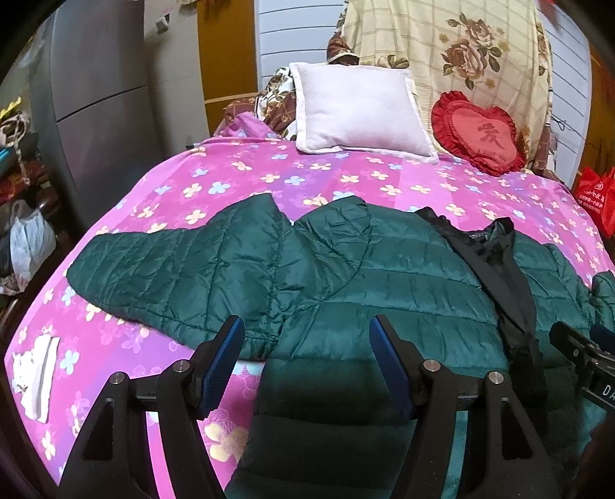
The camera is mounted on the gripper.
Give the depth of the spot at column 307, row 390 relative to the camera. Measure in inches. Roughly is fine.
About 5 inches.

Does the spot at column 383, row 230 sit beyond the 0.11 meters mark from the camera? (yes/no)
Yes.

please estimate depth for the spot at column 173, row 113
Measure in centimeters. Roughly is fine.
About 106 centimeters.

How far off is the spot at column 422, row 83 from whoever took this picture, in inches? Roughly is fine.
About 24 inches.

